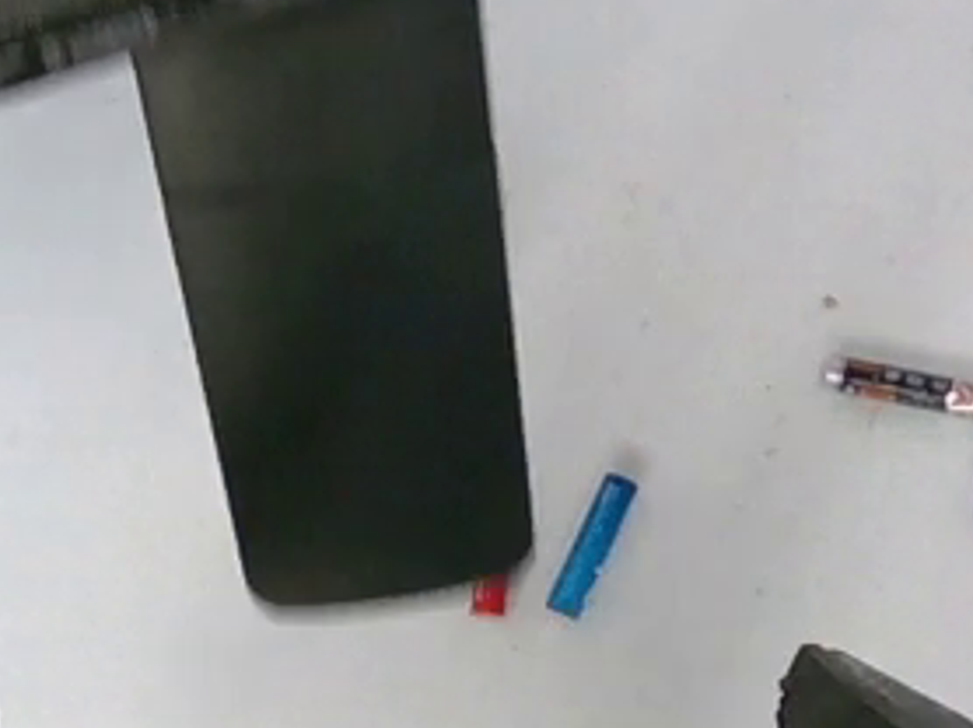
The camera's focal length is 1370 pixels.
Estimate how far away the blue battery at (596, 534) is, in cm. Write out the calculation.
Real size ≈ 4.4 cm
Edges: (561, 613), (624, 472)
Size in the image = √((624 − 561)² + (613 − 472)²) = 154 px
Distance from the camera = focal length × real size ÷ size in the image = 1370 × 4.4 ÷ 154 = 39.1 cm
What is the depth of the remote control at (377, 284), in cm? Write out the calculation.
Real size ≈ 3.7 cm
Edges: (189, 322), (504, 259)
Size in the image = √((504 − 189)² + (322 − 259)²) = 321 px
Distance from the camera = focal length × real size ÷ size in the image = 1370 × 3.7 ÷ 321 = 15.8 cm
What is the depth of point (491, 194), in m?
0.155
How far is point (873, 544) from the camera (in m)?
0.373
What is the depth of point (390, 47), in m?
0.146
